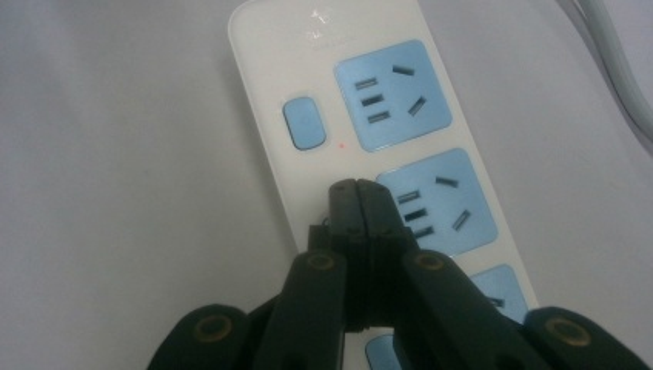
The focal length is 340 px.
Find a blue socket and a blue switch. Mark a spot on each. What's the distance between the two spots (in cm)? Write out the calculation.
Blue socket: at (436, 202), depth ≈ 11.3 cm
Blue switch: at (302, 122), depth ≈ 11.5 cm
Offset across the image ≈ 5.3 cm
Depth offset = 11.5 − 11.3 = 0.2 cm
Distance = √(offset across the image² + depth offset²) = √(5.3² + 0.2²) = 5.3 cm
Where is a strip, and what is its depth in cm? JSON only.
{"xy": [262, 53], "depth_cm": 11.7}
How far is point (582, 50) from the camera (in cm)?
15.5
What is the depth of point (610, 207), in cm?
14.7
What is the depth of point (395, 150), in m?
0.12
